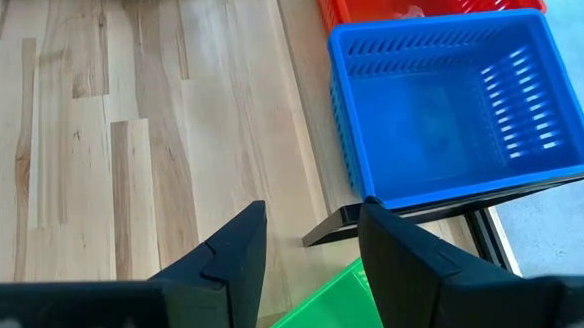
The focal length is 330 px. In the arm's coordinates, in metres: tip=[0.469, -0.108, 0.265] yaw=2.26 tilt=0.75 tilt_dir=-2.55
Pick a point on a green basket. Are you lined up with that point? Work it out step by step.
Green basket: pixel (336, 313)
Where the gripper would land if lowered straight down: (273, 265)
Offset right in the image ≈ 0.069 m
Offset up in the image ≈ -0.049 m
Image right, in the arm's axes = (cos(yaw), sin(yaw)) = (cos(2.26), sin(2.26)) = (-0.636, 0.772)
Image up, in the arm's axes = (-sin(yaw), cos(yaw)) = (-0.772, -0.636)
Move = offset right × image right + offset up × image up = 0.069 × (-0.636, 0.772) + (-0.049) × (-0.772, -0.636) = (-0.006, 0.084) m
Goal = tip + move = (0.469, -0.108) + (-0.006, 0.084) = (0.463, -0.024) m
Distance to move = √((-0.006)² + 0.084²) = 0.084 m
Lined up (within 0.02 m)? 0.084 ≥ 0.02, so no
